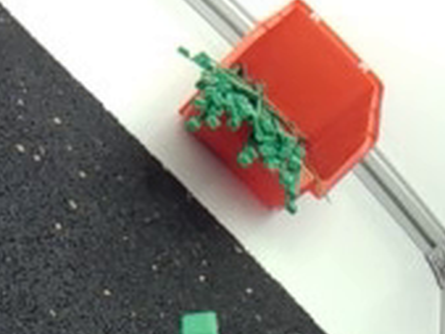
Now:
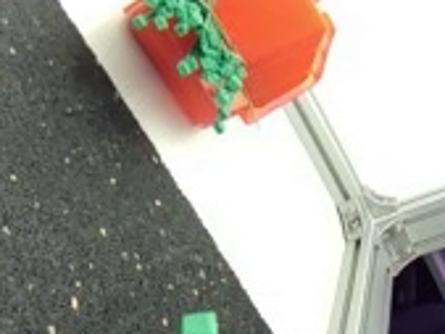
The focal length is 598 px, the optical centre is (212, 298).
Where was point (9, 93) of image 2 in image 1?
[87, 214]
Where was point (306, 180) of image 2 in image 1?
[390, 237]
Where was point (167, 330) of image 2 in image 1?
out of view
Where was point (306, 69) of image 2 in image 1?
[362, 131]
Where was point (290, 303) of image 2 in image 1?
out of view
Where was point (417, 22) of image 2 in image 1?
out of view
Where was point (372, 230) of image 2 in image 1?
out of view
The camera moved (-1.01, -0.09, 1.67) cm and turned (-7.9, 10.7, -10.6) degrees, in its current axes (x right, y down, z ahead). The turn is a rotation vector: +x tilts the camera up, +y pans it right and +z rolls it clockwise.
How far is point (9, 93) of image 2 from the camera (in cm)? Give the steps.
In image 1: (87, 214)
Lens distortion: too large to triangulate
Depth ≈ 32.8 cm
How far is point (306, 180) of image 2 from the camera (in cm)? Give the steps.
In image 1: (390, 237)
Lens distortion: too large to triangulate
Depth ≈ 74.6 cm
